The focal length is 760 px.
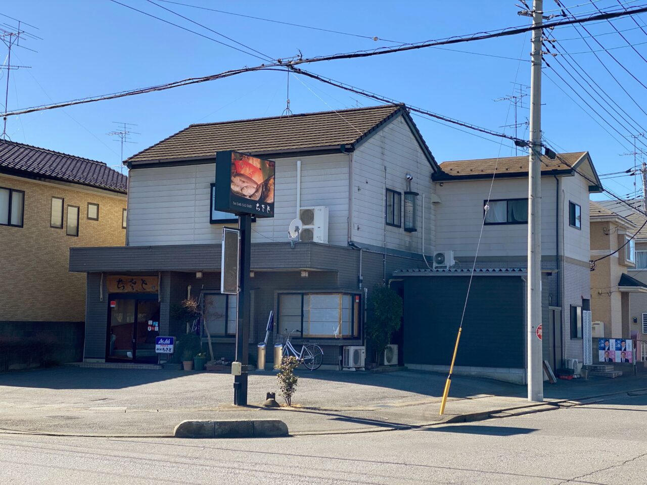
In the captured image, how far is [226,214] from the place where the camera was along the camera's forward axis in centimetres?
2677

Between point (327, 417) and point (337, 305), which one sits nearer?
point (327, 417)

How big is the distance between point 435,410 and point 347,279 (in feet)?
27.4

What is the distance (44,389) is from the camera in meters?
20.1

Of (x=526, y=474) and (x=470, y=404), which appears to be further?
(x=470, y=404)

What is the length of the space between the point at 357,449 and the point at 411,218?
1811 cm

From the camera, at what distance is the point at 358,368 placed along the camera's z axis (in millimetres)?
24328

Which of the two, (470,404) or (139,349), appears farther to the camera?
(139,349)

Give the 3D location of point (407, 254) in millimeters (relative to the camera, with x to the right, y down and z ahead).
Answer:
(3174, 467, 28484)

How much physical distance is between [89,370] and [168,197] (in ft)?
22.5

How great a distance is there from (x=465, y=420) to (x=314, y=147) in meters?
12.2

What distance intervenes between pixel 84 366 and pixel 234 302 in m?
5.93

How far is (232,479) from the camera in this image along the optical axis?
8758 millimetres

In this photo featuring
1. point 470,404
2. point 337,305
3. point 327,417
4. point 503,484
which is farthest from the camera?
point 337,305

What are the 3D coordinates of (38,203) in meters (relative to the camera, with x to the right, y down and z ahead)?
(-10.88, -1.49, 28.80)

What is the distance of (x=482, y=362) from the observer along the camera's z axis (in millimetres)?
24609

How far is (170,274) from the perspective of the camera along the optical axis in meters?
25.9

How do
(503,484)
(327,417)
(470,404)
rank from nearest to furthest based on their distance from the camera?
(503,484)
(327,417)
(470,404)

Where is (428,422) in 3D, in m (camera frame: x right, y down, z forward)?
(2.09, 3.57, 14.95)

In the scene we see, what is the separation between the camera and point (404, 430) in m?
14.1

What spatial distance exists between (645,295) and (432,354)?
2455 centimetres

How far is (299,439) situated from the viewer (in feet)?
41.5

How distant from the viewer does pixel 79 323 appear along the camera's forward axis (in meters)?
29.4
